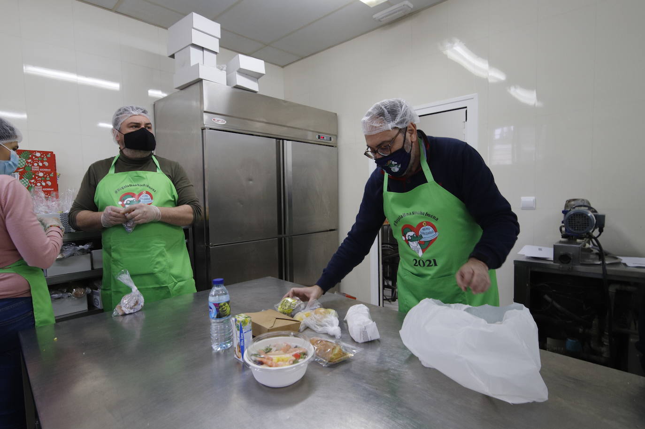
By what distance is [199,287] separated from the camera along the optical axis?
9.59 feet

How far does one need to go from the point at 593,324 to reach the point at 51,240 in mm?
2920

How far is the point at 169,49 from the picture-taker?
303 cm

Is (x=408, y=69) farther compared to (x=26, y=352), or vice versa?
(x=408, y=69)

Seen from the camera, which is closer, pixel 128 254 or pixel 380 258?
pixel 128 254

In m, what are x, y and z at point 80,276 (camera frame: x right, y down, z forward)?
(-1.64, 0.42, 2.33)

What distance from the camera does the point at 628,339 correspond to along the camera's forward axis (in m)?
2.02

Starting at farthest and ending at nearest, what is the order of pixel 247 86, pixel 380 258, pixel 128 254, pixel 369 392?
pixel 380 258 > pixel 247 86 > pixel 128 254 > pixel 369 392

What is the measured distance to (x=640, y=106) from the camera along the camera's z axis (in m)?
2.21

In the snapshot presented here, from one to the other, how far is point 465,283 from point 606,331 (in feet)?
5.24

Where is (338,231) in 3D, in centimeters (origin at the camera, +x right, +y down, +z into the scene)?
(19, 20, 408)

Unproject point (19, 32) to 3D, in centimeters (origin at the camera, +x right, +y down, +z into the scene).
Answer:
(-225, -135, 257)

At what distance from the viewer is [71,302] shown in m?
2.35

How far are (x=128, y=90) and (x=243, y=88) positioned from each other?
1.04m

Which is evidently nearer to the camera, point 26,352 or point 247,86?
point 26,352

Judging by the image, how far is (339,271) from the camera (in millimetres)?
1618

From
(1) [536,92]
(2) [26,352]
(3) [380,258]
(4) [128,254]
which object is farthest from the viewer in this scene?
(3) [380,258]

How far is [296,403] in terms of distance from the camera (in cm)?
86

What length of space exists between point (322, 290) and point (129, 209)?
3.60ft

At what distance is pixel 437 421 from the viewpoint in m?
0.78

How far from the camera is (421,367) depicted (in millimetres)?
1021

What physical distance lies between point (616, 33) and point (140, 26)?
374 centimetres

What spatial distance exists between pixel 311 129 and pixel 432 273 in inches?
102
